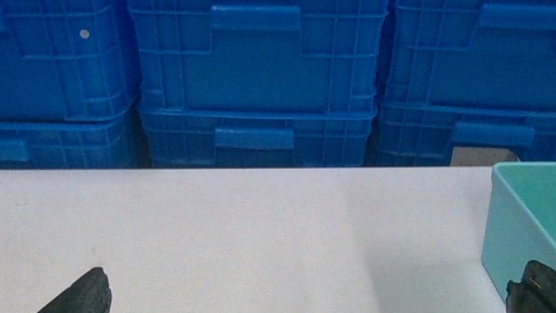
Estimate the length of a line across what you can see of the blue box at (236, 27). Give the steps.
Physical size: about 28.9 cm
Edge pixels: (136, 27), (380, 27)
Size in pixels = 380 - 136 = 244 px
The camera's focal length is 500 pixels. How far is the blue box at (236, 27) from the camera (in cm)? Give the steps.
Depth = focal length * physical size / size in pixels = 500 * 28.9 / 244 = 59.2 cm
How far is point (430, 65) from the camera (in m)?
0.64
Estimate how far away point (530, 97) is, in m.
0.65
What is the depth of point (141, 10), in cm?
57.4
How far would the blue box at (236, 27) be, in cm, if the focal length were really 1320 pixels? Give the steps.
Depth = focal length * physical size / size in pixels = 1320 * 28.9 / 244 = 156.3 cm
